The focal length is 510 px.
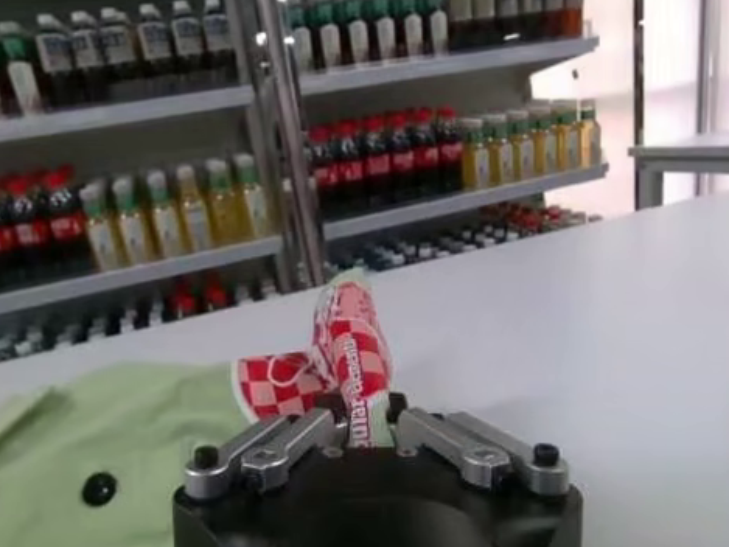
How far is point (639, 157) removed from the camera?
1375mm

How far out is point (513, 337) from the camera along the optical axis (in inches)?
15.01

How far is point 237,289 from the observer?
4.435 feet

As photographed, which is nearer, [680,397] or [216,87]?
[680,397]

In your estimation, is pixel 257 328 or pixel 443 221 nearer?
pixel 257 328

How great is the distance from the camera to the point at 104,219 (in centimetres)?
111.3

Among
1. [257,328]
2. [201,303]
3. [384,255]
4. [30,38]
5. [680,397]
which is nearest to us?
[680,397]

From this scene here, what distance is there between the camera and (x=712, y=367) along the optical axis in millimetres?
312

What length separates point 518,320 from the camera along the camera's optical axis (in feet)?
1.353

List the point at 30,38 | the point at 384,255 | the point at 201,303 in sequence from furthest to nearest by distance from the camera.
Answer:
the point at 384,255
the point at 201,303
the point at 30,38

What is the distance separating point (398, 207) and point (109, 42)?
2.513 ft

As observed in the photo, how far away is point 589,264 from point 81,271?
3.469ft

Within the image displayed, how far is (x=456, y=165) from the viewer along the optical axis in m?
1.398

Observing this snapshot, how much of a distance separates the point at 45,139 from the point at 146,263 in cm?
48.5

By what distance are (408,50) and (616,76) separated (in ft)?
4.171

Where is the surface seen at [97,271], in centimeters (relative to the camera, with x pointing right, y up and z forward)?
(-61.4, 0.5, 113.3)

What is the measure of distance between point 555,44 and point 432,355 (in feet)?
4.426

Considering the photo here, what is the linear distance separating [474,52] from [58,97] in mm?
1012

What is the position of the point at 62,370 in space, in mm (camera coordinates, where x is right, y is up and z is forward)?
(-266, -86, 432)

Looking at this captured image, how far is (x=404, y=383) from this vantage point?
340mm

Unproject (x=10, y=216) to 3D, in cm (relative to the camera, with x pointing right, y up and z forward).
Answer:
(-76.7, 12.3, 105.0)

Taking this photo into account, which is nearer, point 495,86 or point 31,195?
point 31,195

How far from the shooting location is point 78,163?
133.3 cm
